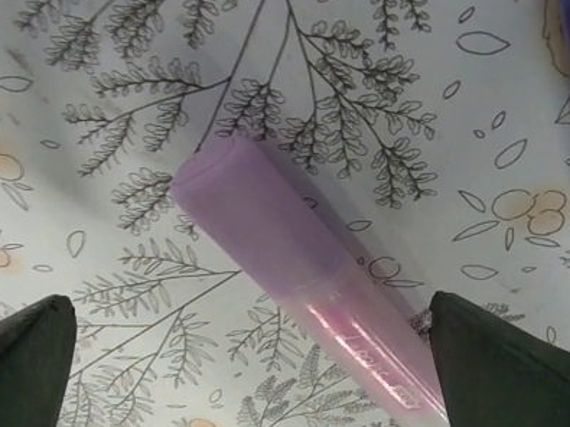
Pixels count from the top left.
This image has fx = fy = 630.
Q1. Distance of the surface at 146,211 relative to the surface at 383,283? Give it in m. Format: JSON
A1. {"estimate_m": 0.067}

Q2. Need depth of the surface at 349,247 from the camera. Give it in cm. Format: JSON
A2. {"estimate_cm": 16.5}

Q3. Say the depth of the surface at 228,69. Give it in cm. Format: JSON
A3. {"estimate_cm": 13.8}

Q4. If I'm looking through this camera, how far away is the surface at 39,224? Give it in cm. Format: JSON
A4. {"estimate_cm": 17.6}

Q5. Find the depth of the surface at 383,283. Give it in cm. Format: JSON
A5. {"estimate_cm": 17.2}

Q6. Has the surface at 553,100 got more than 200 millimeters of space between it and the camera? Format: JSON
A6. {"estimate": false}

